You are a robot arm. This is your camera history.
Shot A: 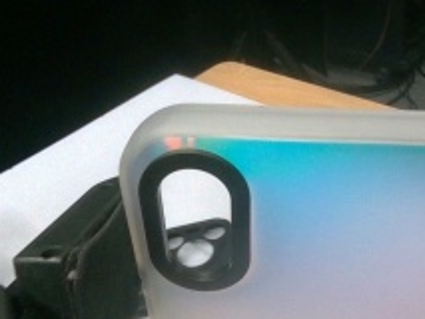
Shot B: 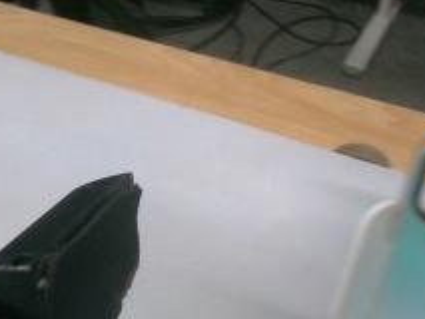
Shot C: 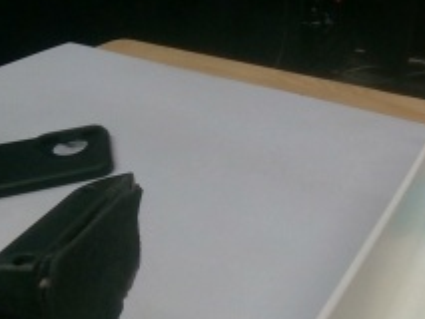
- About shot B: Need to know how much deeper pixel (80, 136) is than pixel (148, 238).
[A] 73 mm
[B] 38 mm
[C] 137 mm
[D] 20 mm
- [A] 73 mm
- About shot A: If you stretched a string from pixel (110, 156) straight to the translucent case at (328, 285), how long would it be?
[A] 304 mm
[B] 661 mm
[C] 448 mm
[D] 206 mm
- [C] 448 mm
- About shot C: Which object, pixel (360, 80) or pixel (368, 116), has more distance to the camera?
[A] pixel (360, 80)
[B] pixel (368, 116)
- [A] pixel (360, 80)
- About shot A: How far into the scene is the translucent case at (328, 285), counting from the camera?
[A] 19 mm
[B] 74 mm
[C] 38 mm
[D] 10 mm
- [B] 74 mm
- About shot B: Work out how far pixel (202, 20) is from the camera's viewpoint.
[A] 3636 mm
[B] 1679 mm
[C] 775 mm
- [B] 1679 mm
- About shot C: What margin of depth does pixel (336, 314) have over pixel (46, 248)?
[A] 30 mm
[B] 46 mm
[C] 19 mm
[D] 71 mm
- [D] 71 mm
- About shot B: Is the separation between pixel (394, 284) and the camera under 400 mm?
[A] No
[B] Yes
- [B] Yes
